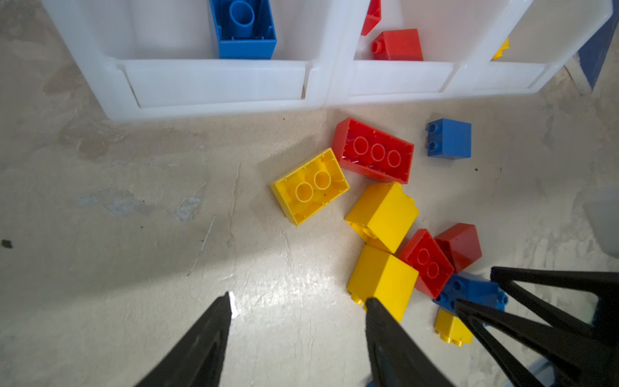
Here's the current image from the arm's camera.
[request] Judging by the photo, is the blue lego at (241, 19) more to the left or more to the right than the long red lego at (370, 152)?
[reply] left
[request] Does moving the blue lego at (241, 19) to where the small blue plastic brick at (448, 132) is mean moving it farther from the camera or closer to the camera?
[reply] farther
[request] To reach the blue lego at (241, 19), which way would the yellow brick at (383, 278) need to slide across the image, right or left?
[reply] left
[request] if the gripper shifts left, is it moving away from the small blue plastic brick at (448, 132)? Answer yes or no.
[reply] yes
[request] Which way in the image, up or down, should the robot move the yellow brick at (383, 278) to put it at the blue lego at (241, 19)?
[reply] up
